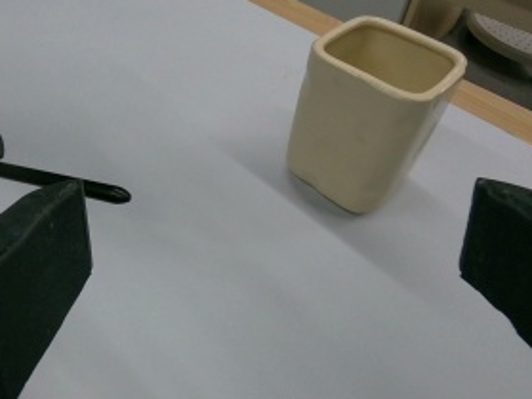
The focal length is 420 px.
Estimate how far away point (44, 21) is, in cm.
45.9
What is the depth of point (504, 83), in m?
1.597
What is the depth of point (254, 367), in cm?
22.2
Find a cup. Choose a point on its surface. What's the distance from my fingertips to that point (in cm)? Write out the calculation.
Where the fingertips would meet: pixel (270, 193), depth ≈ 11.2 cm
Cup: pixel (367, 113), depth ≈ 23.9 cm
Ahead = object depth − fingertip depth = 23.9 − 11.2 = 12.7 cm
Right of the fingertips ≈ 6.6 cm
Down from the fingertips ≈ -3.9 cm
Distance = √(ahead² + right² + down²) = √(12.7² + 6.6² + (-3.9)²) = 14.8 cm
